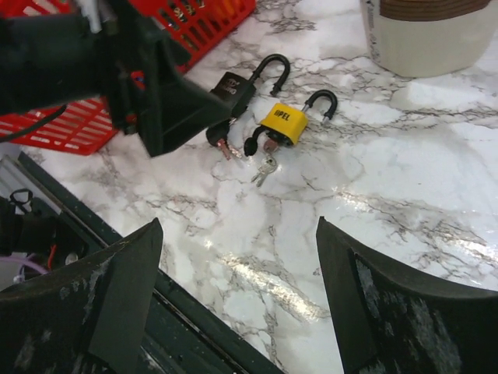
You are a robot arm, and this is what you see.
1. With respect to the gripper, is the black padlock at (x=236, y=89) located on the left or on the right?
left
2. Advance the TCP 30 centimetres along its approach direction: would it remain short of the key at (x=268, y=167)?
no
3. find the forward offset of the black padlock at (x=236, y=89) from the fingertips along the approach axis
27.0 centimetres
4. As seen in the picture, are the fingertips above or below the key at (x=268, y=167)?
below
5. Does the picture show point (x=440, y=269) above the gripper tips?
no
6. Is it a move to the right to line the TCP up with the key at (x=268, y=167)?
yes
